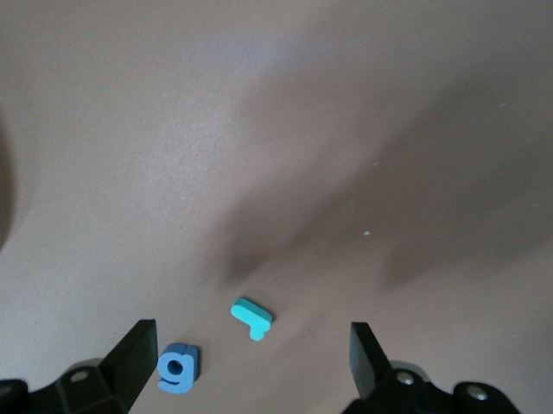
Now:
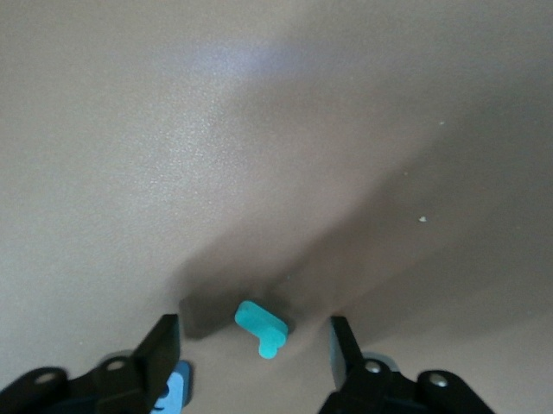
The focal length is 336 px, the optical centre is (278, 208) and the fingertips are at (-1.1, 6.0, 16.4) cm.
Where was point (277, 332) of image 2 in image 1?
[264, 320]
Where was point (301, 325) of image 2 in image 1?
[283, 314]
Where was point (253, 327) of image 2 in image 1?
[245, 318]
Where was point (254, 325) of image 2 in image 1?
[246, 316]
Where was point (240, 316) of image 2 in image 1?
[235, 310]
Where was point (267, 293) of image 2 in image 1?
[255, 290]
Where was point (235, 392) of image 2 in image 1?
[234, 368]
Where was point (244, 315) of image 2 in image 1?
[238, 309]
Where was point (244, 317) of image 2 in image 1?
[237, 311]
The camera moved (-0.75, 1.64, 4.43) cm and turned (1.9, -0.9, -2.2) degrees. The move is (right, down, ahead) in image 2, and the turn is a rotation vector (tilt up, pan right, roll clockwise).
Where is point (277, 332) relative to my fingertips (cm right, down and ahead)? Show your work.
In image 1: (264, 320)
Lens distortion: small, but there's too little parallax to triangulate reliably
Depth ≈ 14.5 cm
Right of the camera = (x - centre x) × depth / focal length = (277 - 278) × 14.5 / 336 = 0.0 cm
Down from the camera = (y - centre y) × depth / focal length = (332 - 208) × 14.5 / 336 = 5.4 cm
From the fingertips = (right, down, depth) - fingertips = (0.0, 5.4, 14.5) - (-1.1, 6.0, 16.4) = (1.1, -0.6, -1.9) cm
Between the fingers? yes
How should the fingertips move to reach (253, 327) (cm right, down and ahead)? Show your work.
In image 1: (245, 318)
Lens distortion: small
With the camera's turn undone = (245, 318) rotated by (-1.9, 0.9, 2.2) degrees = (246, 329)
Shift in x = 246 - 253 = -7 px, too small to triangulate
Depth ≈ 14.5 cm
Right of the camera = (x - centre x) × depth / focal length = (253 - 278) × 14.5 / 336 = -1.1 cm
Down from the camera = (y - centre y) × depth / focal length = (327 - 208) × 14.5 / 336 = 5.1 cm
From the fingertips = (right, down, depth) - fingertips = (-1.1, 5.1, 14.5) - (-1.1, 6.0, 16.4) = (0.0, -0.9, -1.9) cm
Between the fingers? yes
